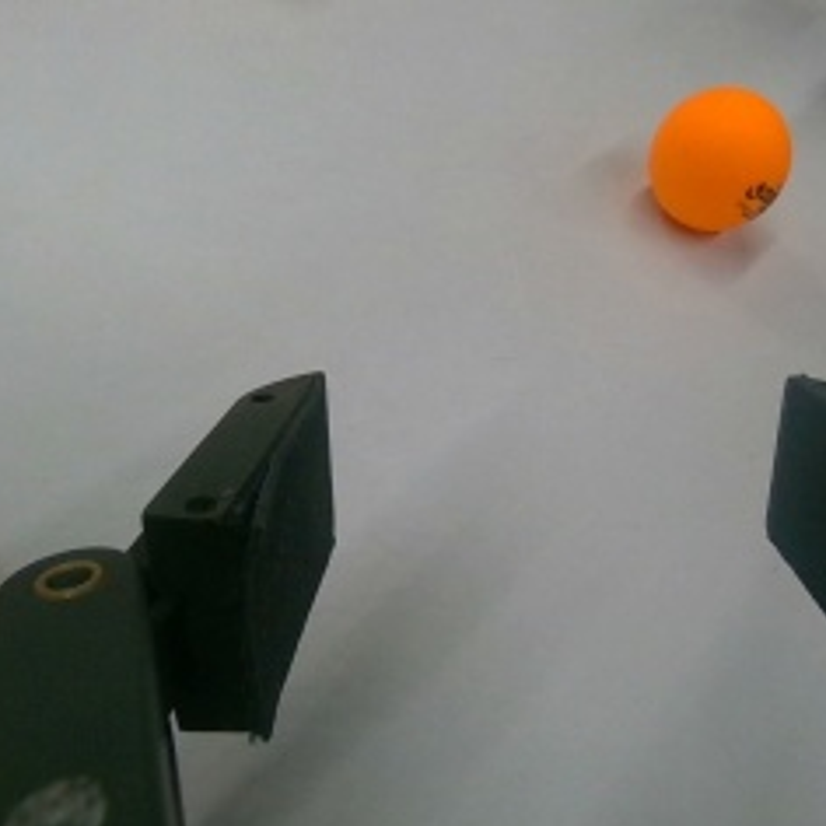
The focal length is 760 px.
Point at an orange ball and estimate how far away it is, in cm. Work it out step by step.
Position in the image: (719, 145)
Edge pixels: (672, 112), (766, 206)
Apparent size = sqrt((766 - 672)**2 + (206 - 112)**2) = 133 px
True size ~ 3.8 cm
Distance from the camera = focal length * true size / apparent size = 760 * 3.8 / 133 = 21.7 cm
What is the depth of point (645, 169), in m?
0.248
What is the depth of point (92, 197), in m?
0.188
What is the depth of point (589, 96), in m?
0.265
